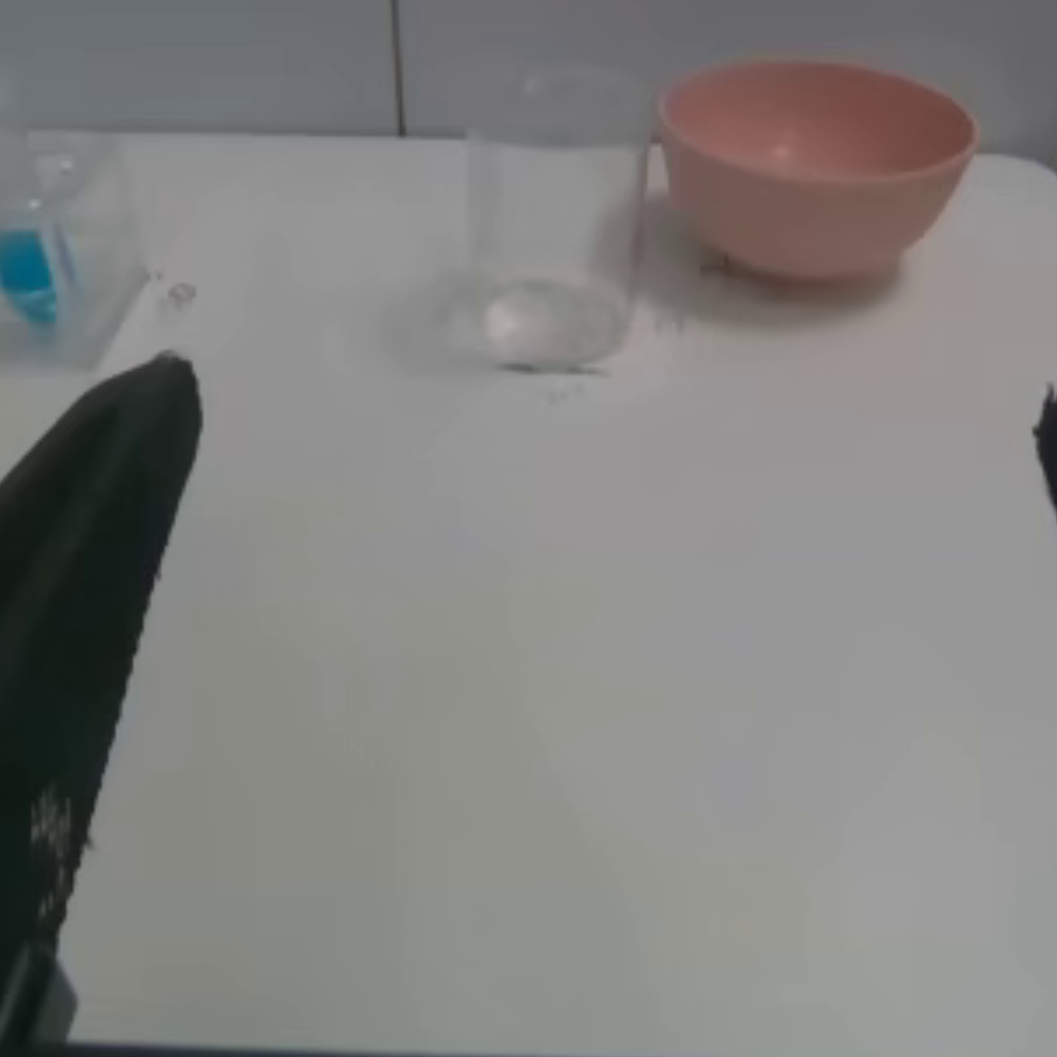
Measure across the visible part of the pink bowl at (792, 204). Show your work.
Physical size ≈ 12.6 cm
Edge pixels: (670, 169), (964, 169)
Size in the image = 964 − 670 = 294 px
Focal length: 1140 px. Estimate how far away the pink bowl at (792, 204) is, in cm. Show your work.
Distance from the camera = focal length × physical size / size in the image = 1140 × 12.6 / 294 = 48.9 cm
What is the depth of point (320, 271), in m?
0.56
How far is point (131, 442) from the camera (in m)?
0.10
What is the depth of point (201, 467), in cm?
44.3
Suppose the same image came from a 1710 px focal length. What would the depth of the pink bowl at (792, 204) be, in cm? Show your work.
Distance from the camera = focal length × physical size / size in the image = 1710 × 12.6 / 294 = 73.3 cm
